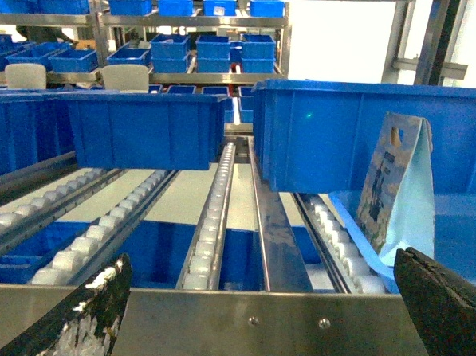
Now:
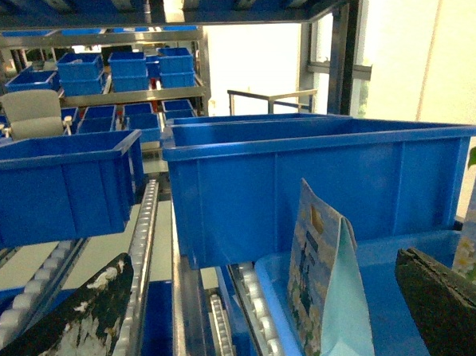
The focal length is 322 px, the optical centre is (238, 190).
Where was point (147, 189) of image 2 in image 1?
[225, 149]
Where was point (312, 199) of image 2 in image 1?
[395, 120]
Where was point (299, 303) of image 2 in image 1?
[367, 218]
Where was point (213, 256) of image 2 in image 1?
[292, 183]
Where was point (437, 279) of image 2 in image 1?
on the gripper
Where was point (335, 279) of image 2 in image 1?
[407, 177]
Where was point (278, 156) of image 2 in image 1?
[364, 99]
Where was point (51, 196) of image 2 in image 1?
[155, 129]
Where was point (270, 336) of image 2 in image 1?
[338, 241]
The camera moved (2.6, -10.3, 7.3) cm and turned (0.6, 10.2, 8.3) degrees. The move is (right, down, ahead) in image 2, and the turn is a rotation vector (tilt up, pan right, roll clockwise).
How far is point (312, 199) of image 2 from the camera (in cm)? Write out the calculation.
In image 1: (395, 120)
Lens distortion: small
With the camera's turn undone = (395, 120) rotated by (-0.6, -10.2, -8.3) degrees = (319, 111)
Parallax in y = 111 − 199 = -88 px
Pixels from centre = 111 − 190 = -79 px
Depth = (focal length × move down − pixels from centre × move ahead) / parallax = (322 × (-10.3) − (-79) × 7.3) / (-88) = (-3316.6 − (-576.7)) / (-88) = -2739.9 / (-88) = 31.1 cm
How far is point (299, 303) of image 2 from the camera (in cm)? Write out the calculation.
In image 1: (367, 218)
Lens distortion: small
With the camera's turn undone = (367, 218) rotated by (-0.6, -10.2, -8.3) degrees = (307, 206)
Parallax in y = 206 − 303 = -97 px
Pixels from centre = 206 − 190 = 16 px
Depth = (focal length × move down − pixels from centre × move ahead) / parallax = (322 × (-10.3) − 16 × 7.3) / (-97) = (-3316.6 − 116.8) / (-97) = -3433.4 / (-97) = 35.4 cm
